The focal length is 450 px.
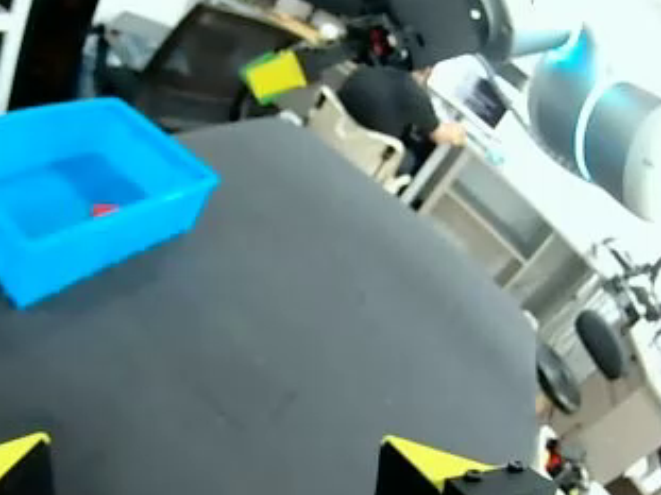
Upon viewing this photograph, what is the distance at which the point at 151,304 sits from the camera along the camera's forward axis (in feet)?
1.169

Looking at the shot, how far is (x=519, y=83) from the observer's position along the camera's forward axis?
9.451 feet

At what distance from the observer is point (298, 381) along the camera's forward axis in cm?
39.3

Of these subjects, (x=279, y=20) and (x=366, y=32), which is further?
(x=279, y=20)

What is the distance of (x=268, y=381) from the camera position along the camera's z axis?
14.65 inches

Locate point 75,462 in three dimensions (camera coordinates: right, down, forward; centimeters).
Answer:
(-15.1, 13.4, 22.1)

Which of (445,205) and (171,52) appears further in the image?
(445,205)

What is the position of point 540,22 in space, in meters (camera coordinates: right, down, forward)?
(0.178, -0.175, 0.297)

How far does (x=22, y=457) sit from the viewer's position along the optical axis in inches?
2.85

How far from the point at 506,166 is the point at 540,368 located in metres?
1.506

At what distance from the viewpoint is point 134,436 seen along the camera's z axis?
26.0cm

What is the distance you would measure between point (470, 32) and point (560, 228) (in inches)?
104.00

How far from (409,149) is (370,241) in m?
1.745

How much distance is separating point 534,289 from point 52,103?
2.991 metres

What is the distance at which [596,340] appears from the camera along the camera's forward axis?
1.503m

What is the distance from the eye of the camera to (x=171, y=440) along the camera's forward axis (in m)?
0.275

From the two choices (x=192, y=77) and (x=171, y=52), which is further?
(x=192, y=77)
